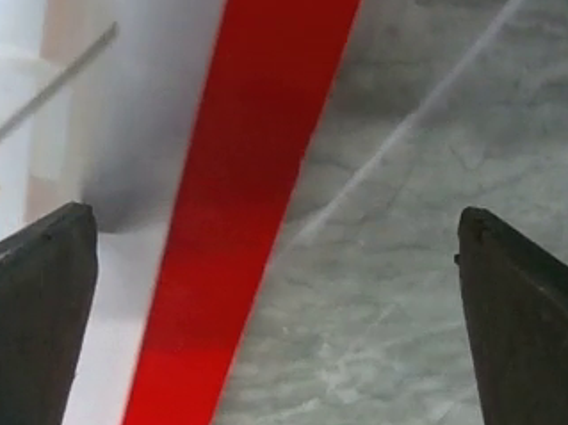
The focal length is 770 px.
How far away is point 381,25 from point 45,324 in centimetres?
7.8

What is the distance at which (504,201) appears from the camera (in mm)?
173

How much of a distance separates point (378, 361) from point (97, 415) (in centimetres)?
7.4

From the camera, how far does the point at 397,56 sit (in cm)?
14.6

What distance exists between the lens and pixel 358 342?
0.202 m

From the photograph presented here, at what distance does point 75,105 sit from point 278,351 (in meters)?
0.088

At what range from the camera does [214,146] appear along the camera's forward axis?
6.01 inches

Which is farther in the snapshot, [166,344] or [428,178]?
[166,344]

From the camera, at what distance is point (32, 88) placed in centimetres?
14.1

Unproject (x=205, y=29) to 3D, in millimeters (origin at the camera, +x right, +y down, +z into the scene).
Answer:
(-14, -33, 138)

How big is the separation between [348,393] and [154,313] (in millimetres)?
64

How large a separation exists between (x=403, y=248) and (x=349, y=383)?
0.051 meters

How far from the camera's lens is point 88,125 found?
0.150 m

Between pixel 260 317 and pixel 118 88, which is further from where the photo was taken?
pixel 260 317

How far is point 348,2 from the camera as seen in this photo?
0.442ft

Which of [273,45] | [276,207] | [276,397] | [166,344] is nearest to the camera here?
[273,45]

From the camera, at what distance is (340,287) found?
7.41 inches

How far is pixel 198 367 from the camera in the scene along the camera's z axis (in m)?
0.198

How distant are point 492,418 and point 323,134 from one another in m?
0.063

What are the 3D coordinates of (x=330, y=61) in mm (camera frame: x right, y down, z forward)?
(9, -28, 143)

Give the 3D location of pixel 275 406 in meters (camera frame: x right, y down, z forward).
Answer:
(-0.002, 0.052, 0.218)

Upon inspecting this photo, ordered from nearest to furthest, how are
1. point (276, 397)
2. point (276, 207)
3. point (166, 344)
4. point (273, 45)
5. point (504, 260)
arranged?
point (504, 260), point (273, 45), point (276, 207), point (166, 344), point (276, 397)

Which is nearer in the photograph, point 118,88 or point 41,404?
point 41,404
